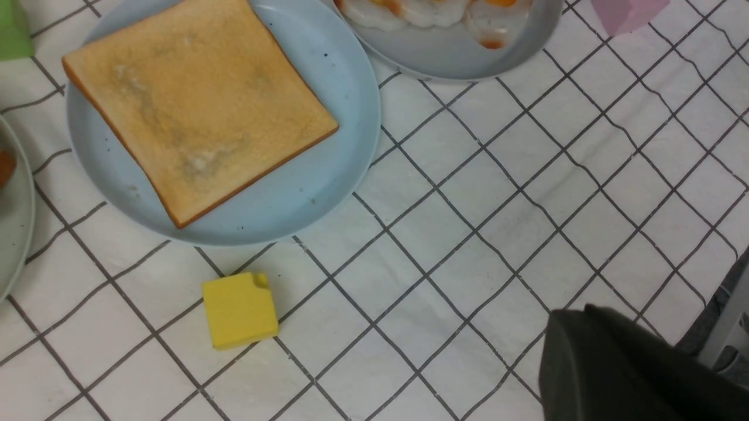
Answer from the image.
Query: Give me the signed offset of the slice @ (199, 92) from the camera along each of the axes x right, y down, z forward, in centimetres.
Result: (-10.7, -7.5, 31.9)
